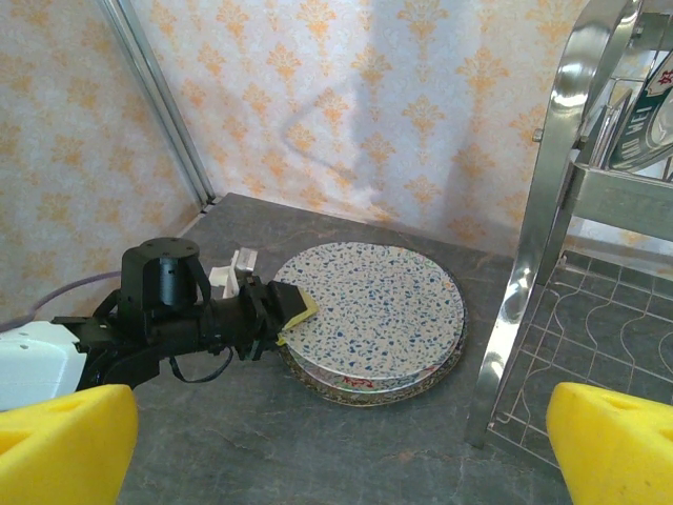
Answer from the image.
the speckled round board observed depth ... 55 centimetres.
